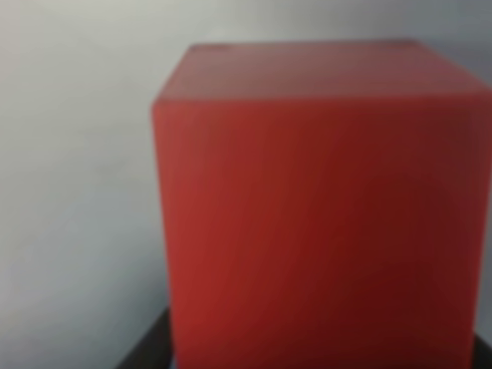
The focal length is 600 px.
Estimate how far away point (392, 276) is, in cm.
7.9
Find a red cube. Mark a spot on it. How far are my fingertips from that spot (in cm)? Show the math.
Where the fingertips would meet: at (296, 334), depth ≈ 12.0 cm
Red cube: at (325, 167), depth ≈ 7.2 cm
Forward = object depth − fingertip depth = 7.2 − 12.0 = -4.8 cm
Right of the fingertips ≈ 0.2 cm
Down from the fingertips ≈ -3.2 cm
Total distance = √(forward² + right² + down²) = √((-4.8)² + 0.2² + (-3.2)²) = 5.8 cm
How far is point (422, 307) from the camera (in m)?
0.082
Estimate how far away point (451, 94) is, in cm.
7.0
